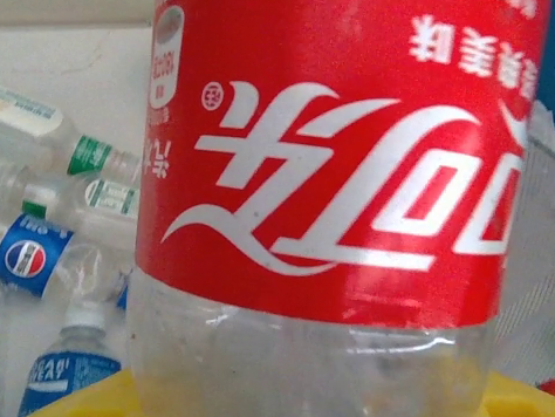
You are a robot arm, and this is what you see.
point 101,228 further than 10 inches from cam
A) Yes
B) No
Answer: A
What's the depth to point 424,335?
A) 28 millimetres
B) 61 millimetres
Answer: B
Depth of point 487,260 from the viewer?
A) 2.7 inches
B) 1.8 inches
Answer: A
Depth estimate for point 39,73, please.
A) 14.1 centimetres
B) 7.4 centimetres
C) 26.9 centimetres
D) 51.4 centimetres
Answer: D
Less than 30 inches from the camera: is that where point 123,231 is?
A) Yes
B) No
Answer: A
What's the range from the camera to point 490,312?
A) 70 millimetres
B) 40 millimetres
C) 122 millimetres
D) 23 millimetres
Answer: A
